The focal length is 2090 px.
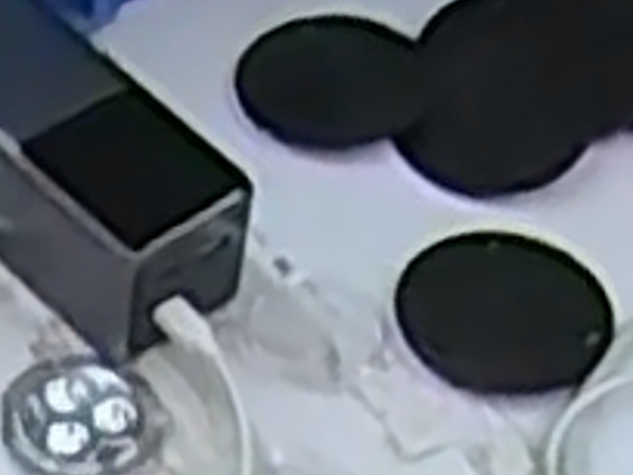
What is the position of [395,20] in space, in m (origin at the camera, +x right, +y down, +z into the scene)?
(0.028, -0.077, 0.752)

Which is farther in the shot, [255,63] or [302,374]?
[255,63]

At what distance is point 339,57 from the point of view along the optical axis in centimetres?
74.2

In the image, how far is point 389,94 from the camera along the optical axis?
2.404 feet

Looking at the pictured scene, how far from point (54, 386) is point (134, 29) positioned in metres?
0.17

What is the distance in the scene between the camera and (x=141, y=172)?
2.078 ft

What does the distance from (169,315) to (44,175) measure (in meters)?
0.06

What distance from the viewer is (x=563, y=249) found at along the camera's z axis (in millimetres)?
684

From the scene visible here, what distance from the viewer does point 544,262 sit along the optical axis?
680 mm

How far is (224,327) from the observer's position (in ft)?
2.14

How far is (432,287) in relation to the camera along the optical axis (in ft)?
2.19

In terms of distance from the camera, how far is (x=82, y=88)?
25.51 inches

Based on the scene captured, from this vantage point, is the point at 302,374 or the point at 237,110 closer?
the point at 302,374

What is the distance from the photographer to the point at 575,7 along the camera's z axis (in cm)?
77.4

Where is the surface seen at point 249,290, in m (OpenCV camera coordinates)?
(-0.021, 0.017, 0.657)

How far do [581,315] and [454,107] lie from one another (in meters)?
0.10

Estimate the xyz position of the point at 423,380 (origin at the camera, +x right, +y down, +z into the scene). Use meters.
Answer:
(0.033, 0.044, 0.645)

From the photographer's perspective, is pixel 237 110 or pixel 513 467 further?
pixel 237 110

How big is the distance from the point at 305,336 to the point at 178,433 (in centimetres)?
5.8

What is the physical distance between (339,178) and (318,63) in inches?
2.10

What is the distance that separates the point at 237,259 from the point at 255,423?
5.5 cm
